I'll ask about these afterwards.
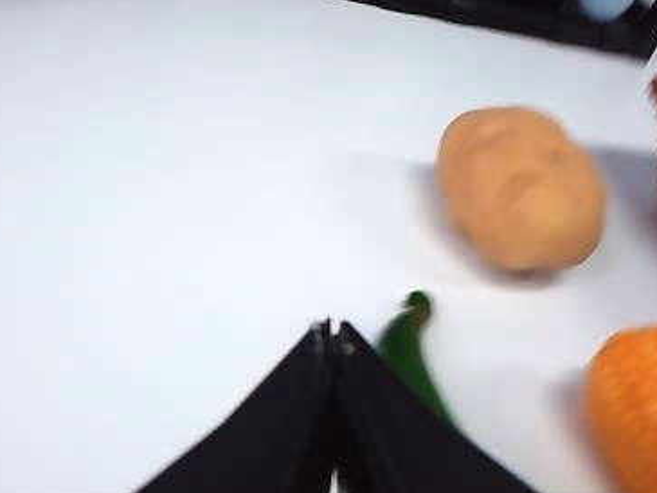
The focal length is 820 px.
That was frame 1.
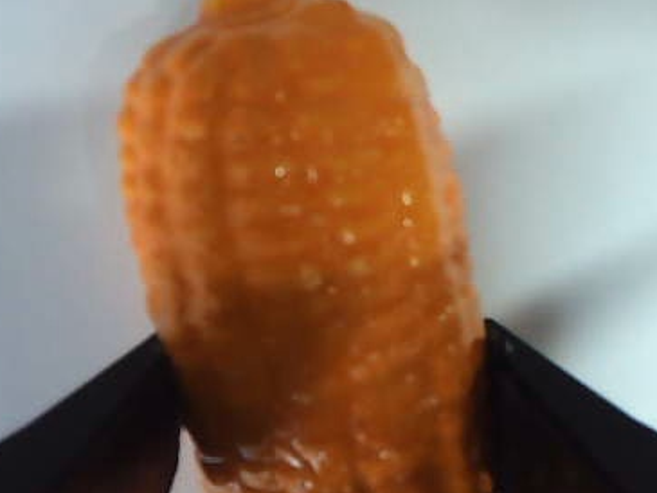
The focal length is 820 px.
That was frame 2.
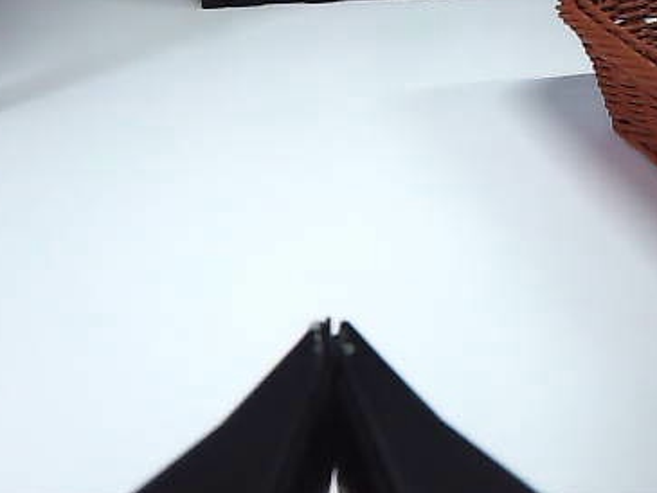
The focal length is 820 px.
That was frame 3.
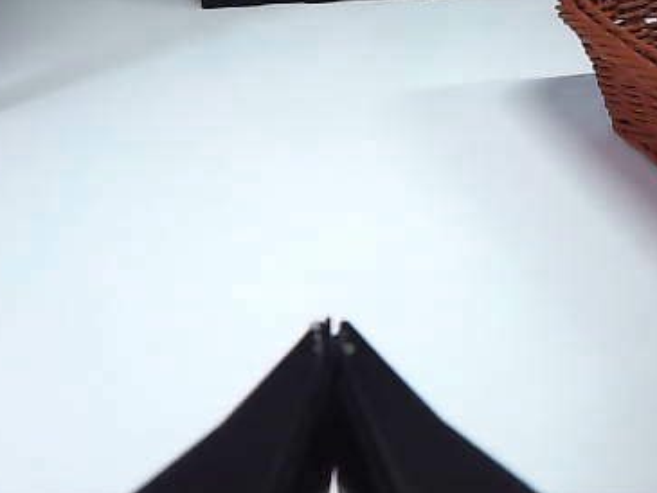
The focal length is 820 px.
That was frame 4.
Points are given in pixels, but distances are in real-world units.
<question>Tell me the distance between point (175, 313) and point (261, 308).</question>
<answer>Approx. 1.2 in</answer>
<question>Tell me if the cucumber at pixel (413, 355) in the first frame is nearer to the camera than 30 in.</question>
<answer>Yes</answer>
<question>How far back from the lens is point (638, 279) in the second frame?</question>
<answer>Approx. 6.5 in</answer>
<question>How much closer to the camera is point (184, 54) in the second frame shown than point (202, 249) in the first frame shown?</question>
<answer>8.3 in</answer>
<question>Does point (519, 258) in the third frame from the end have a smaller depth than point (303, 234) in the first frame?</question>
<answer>Yes</answer>
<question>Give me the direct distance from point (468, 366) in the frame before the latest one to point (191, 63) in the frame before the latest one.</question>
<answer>Approx. 10.8 in</answer>
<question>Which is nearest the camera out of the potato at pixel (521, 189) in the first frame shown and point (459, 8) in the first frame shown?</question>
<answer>The potato at pixel (521, 189) in the first frame shown</answer>
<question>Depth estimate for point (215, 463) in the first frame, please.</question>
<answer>Approx. 3.5 in</answer>
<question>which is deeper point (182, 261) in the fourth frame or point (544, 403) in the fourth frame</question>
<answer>Point (182, 261) in the fourth frame</answer>
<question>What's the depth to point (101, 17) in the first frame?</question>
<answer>Approx. 17.5 in</answer>
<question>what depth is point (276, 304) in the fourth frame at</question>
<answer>Approx. 12.1 in</answer>
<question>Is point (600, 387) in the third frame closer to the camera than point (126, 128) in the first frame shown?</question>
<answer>Yes</answer>
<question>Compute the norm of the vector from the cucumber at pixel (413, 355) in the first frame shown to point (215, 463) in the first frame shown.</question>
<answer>Approx. 7.9 in</answer>
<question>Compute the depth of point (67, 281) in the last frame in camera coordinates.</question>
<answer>Approx. 12.4 in</answer>
